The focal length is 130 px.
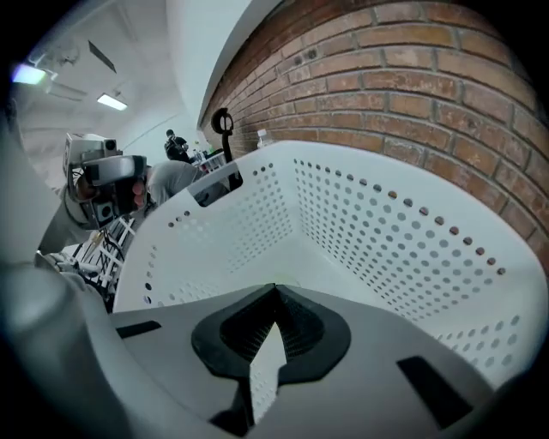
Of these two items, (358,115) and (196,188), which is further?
(358,115)

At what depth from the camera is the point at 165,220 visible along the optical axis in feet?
0.51

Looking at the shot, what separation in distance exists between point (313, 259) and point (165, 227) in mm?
271

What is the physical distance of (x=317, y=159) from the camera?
0.15m

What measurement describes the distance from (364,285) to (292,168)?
23.7 centimetres

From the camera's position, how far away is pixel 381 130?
0.25 metres

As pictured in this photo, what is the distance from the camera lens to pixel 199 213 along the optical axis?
0.591 ft

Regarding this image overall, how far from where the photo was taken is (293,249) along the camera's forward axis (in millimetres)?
286

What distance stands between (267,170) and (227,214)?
0.10 metres

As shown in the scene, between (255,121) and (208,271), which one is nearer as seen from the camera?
(208,271)

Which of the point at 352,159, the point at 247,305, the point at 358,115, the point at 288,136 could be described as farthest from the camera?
the point at 288,136

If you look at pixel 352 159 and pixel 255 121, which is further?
pixel 255 121

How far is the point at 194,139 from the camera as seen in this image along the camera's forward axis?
290.3cm

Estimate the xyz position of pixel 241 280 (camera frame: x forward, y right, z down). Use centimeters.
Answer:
(26.9, -8.1, 13.4)

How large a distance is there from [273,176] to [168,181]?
0.89m

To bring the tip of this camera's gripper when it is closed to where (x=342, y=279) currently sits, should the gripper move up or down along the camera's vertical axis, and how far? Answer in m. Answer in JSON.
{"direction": "down", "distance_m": 0.055}

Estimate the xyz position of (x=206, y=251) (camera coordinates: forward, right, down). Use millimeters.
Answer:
(211, -127, 55)

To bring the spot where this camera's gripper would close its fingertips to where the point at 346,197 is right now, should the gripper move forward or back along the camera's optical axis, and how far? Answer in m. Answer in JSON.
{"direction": "forward", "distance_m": 0.039}

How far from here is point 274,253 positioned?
0.962ft

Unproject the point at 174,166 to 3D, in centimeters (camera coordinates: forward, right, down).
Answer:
(73.6, -73.3, -38.8)

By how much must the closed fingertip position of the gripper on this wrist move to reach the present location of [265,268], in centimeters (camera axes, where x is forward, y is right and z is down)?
(16.8, -2.0, 5.3)

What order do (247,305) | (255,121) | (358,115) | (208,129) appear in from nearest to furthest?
(247,305) < (358,115) < (255,121) < (208,129)

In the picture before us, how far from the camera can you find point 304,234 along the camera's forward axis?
0.29 m

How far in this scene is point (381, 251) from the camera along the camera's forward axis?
13.4 centimetres

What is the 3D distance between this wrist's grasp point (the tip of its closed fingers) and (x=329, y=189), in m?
0.14

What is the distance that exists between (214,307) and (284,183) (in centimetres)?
21.4

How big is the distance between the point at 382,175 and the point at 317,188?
0.310 ft
